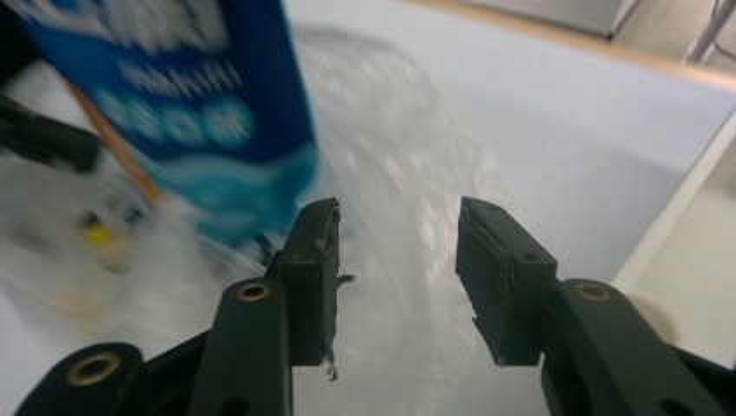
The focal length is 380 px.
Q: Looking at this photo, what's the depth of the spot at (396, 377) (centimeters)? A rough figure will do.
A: Roughly 16 centimeters.
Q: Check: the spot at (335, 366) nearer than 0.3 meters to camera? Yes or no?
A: Yes.
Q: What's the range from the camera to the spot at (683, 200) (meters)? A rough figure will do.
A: 0.20 meters, roughly.
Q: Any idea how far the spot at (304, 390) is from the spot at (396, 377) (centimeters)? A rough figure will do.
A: Estimated: 4 centimeters.
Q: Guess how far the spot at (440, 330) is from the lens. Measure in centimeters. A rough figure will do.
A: 18 centimeters.
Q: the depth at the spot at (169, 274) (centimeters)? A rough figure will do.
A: Around 21 centimeters.
